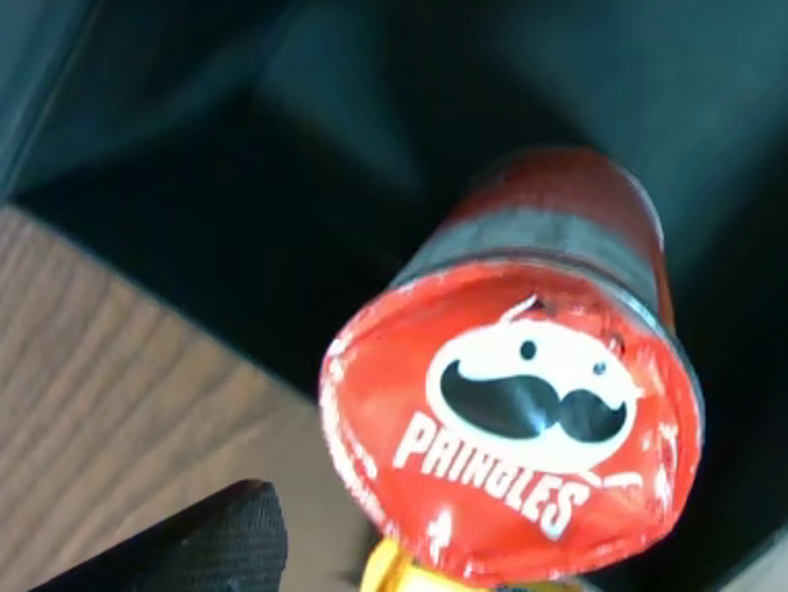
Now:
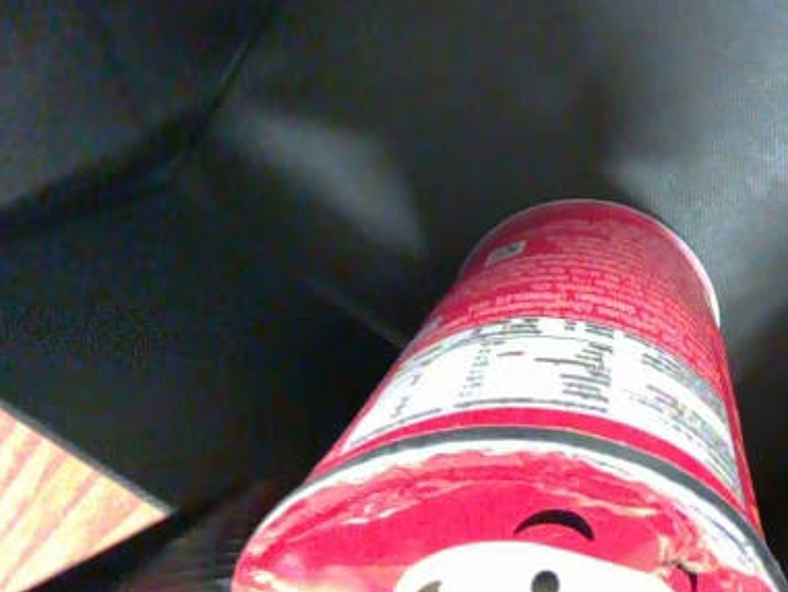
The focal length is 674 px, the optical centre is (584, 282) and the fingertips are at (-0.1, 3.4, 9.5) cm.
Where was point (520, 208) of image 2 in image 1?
[502, 154]
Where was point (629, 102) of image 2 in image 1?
[586, 74]
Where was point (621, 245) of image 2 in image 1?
[579, 170]
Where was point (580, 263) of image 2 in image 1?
[548, 179]
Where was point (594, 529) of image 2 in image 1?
[557, 314]
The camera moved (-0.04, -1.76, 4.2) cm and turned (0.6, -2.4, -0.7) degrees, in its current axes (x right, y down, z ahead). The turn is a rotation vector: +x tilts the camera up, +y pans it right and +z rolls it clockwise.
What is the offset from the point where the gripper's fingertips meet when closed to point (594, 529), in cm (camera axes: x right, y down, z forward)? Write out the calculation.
In image 1: (557, 314)
Lens distortion: small
Without the rotation = (557, 314) rotated by (-0.6, 2.4, 0.7) degrees = (585, 321)
Shift in y = 321 - 529 = -208 px
Pixels from centre = 321 - 282 = 39 px
Depth = (focal length · move down - pixels from centre · move ahead) / shift = (674 · (-1.76) - 39 · 4.2) / (-208) = (-1186.24 - 163.8) / (-208) = -1350.04 / (-208) = 6.5 cm
Right of the camera = (x - centre x) · depth / focal length = (594 - 584) · 6.5 / 674 = 0.1 cm
Down from the camera = (y - centre y) · depth / focal length = (529 - 282) · 6.5 / 674 = 2.4 cm
Offset = (right, down, depth) - fingertips = (0.1, 2.4, 6.5) - (-0.1, 3.4, 9.5) = (0.2, -1.0, -3.0) cm
Between the fingers? no
